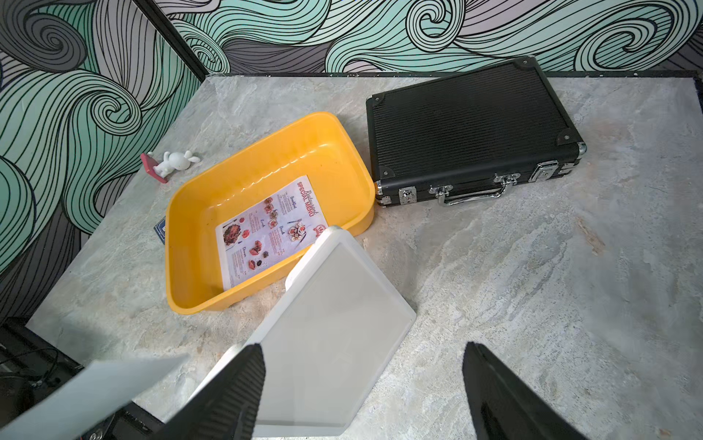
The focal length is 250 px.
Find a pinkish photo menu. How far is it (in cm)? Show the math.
Location: (271, 228)
Endpoints: (220, 262), (318, 203)
Size in pixels = √((318 − 220)² + (262 − 203)²) = 114 px
Physical size ≈ 20.8 cm
Distance from the camera = focal length × physical size ÷ size in pixels = 250 × 20.8 ÷ 114 = 45.6 cm
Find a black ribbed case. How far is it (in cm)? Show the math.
Location: (467, 125)
Endpoints: (456, 75), (487, 198)
Size in pixels = √((487 − 456)² + (198 − 75)²) = 127 px
Physical size ≈ 21.3 cm
Distance from the camera = focal length × physical size ÷ size in pixels = 250 × 21.3 ÷ 127 = 41.9 cm
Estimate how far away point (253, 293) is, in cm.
41.5
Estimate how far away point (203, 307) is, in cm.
36.0
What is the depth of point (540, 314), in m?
0.317
